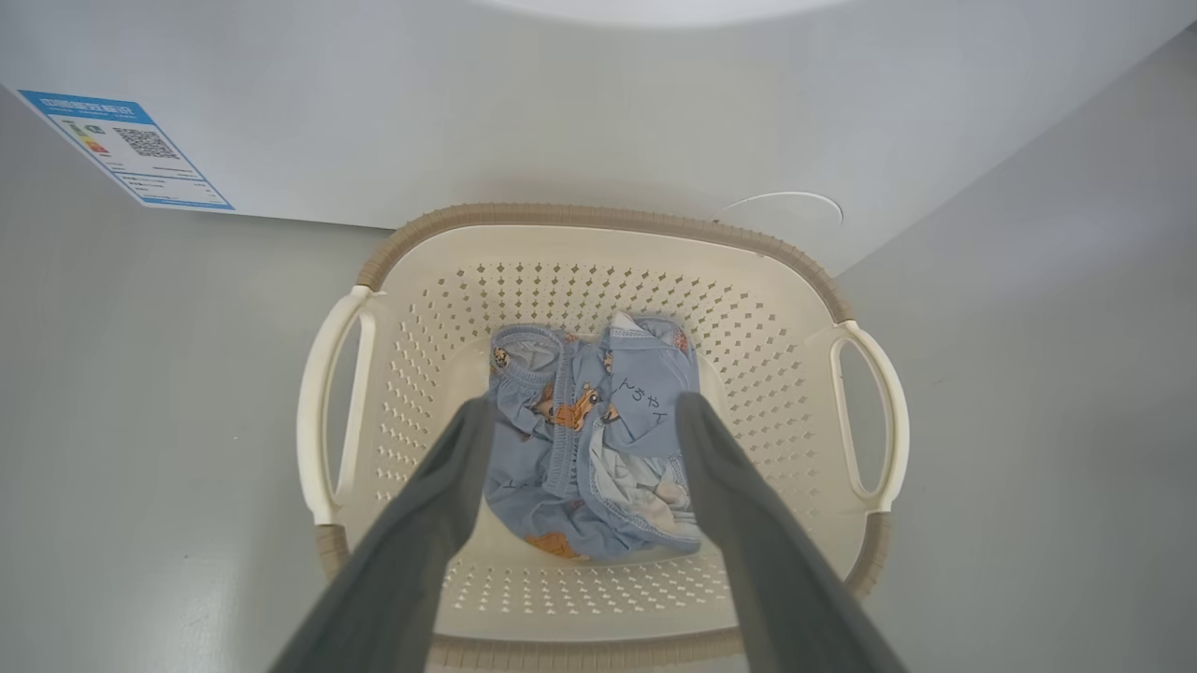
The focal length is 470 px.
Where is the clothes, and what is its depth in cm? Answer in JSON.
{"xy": [589, 458], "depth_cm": 30.9}
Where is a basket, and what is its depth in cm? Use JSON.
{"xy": [598, 218], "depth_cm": 27.2}
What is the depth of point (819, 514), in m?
0.267
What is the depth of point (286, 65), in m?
0.211
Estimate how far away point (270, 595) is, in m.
0.287
